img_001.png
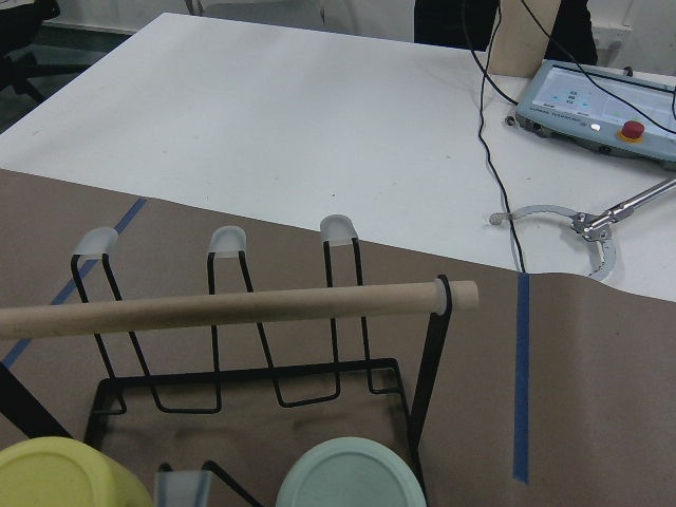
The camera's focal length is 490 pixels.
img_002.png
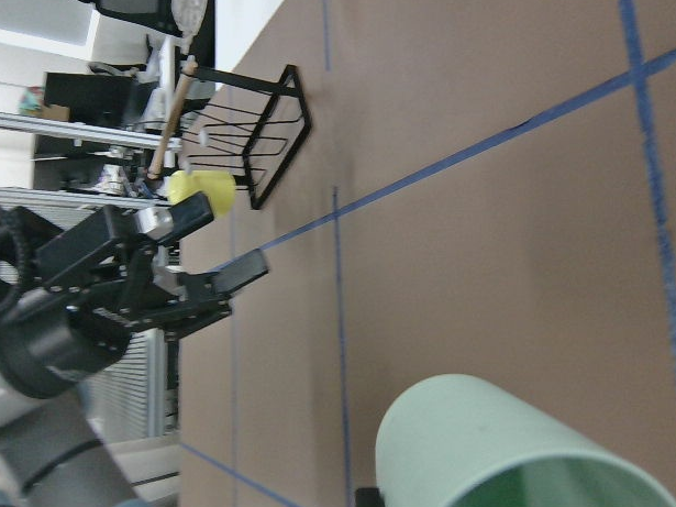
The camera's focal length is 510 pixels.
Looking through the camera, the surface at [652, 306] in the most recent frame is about 33.1 cm away.
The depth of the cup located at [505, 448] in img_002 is 14.6 cm.
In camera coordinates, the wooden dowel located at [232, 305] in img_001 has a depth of 21.7 cm.
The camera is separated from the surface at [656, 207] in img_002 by 33.1 cm.
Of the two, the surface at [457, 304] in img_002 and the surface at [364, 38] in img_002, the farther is the surface at [364, 38] in img_002.
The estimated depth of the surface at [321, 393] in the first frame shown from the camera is 38.0 cm.
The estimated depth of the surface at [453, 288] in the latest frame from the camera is 48.8 cm.
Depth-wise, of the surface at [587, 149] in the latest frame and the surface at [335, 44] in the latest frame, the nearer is the surface at [587, 149] in the latest frame.
